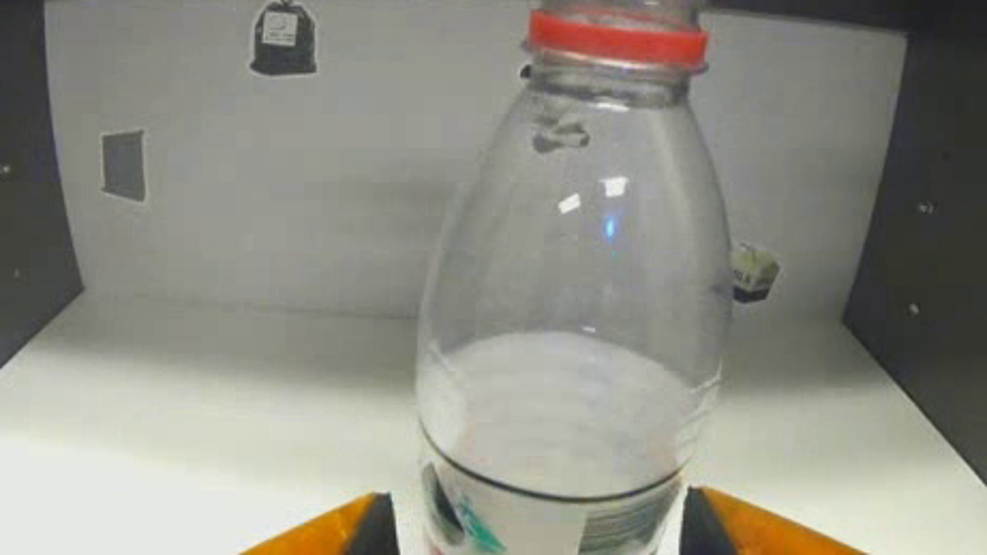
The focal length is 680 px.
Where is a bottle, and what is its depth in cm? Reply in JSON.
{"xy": [576, 301], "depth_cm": 10.0}
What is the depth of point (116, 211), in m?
0.356
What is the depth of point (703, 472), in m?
0.277
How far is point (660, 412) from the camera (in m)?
0.104
